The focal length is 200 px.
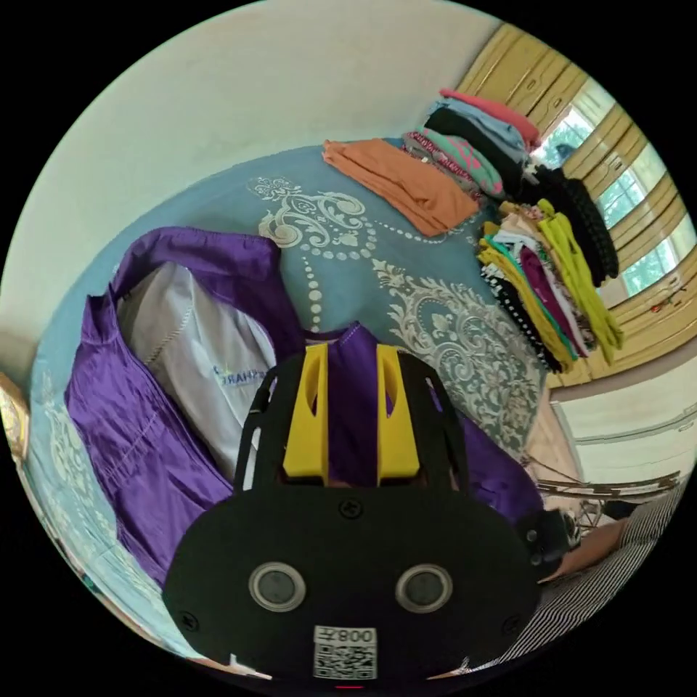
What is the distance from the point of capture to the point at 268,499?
48 mm

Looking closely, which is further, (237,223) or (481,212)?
(481,212)

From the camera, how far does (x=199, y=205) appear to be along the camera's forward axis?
350mm

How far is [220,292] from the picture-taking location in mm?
274

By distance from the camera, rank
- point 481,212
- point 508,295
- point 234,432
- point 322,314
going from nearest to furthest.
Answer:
1. point 234,432
2. point 322,314
3. point 508,295
4. point 481,212

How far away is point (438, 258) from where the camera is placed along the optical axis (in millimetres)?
476

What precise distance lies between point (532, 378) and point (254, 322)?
2.266 ft

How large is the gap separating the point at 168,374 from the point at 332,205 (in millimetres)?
518

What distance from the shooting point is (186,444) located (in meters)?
0.221

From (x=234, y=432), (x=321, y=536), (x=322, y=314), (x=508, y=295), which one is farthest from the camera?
(x=508, y=295)

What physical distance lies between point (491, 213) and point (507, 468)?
1.038 m

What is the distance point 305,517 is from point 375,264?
1.454 feet

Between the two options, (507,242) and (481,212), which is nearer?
(507,242)

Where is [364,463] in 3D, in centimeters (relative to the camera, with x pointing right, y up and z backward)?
(2.1, -15.5, -26.9)

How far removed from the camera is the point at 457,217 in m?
0.486

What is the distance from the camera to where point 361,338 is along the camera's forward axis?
0.310m

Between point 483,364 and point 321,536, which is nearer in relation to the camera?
point 321,536

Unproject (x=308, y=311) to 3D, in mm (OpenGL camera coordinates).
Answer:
(-72, 76, -343)

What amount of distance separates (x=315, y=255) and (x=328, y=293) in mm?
94

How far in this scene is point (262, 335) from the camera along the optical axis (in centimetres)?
27.2

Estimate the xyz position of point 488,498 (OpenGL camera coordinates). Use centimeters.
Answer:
(29.1, -30.0, -30.4)

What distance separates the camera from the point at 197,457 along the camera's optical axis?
0.223 m

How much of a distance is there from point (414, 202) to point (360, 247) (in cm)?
25.3
